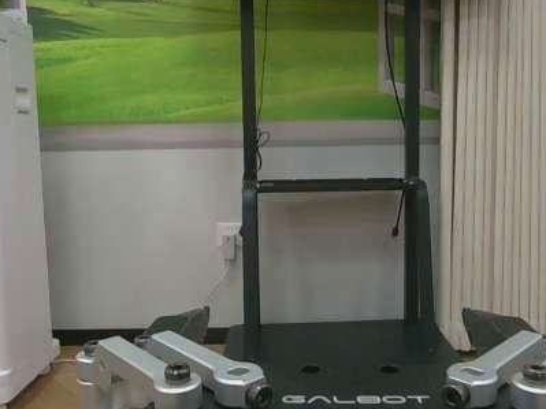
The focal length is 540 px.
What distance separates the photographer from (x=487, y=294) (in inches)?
67.63

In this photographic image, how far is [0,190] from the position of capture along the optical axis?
1407mm

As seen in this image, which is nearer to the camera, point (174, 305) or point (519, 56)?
point (519, 56)

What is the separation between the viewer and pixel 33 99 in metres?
1.596

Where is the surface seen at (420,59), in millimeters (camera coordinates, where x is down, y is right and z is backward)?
(-483, 492, -1740)

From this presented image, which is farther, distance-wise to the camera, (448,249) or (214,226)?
(214,226)

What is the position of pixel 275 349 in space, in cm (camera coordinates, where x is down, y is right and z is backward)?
(44.7, 1.1, -165.6)

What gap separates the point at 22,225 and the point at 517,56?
60.84 inches

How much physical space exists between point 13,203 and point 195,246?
624mm

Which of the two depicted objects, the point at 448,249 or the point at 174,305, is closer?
the point at 448,249

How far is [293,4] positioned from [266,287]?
3.203 ft

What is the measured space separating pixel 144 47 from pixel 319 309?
42.85 inches

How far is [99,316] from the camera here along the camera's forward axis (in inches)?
77.28

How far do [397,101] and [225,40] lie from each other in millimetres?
617

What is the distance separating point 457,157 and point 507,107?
22.1 centimetres

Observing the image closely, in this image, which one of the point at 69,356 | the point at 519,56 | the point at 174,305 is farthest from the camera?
the point at 174,305

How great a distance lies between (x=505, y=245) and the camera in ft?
5.542

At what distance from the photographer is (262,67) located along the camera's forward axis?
5.911 ft

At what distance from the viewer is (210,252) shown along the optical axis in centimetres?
190.6

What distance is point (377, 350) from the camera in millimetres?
1616

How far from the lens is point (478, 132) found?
1.649 m

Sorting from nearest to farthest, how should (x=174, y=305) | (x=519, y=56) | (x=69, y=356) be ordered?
1. (x=519, y=56)
2. (x=69, y=356)
3. (x=174, y=305)

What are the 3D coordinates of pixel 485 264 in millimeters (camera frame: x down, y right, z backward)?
(198, 694, -1704)
